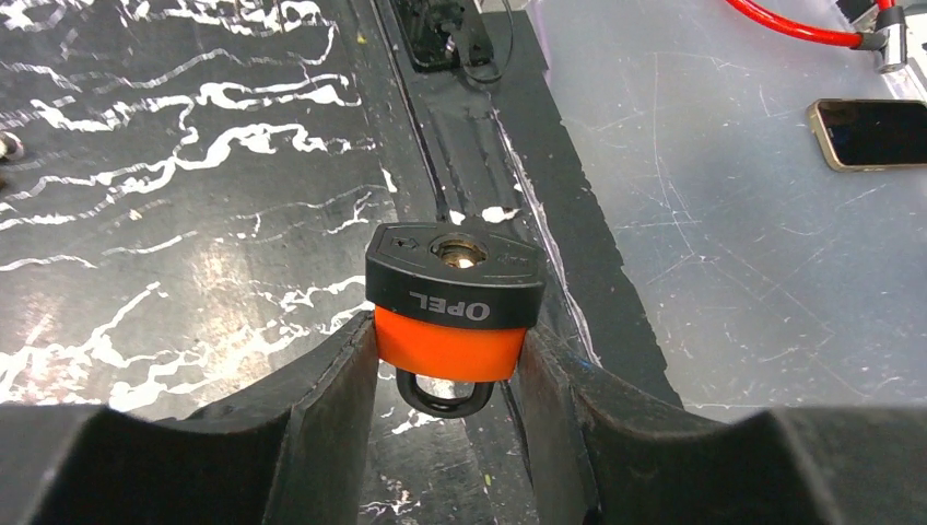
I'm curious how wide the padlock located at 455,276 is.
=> Somewhere near 4.4 cm.
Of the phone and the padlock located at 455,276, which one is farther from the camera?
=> The phone is more distant.
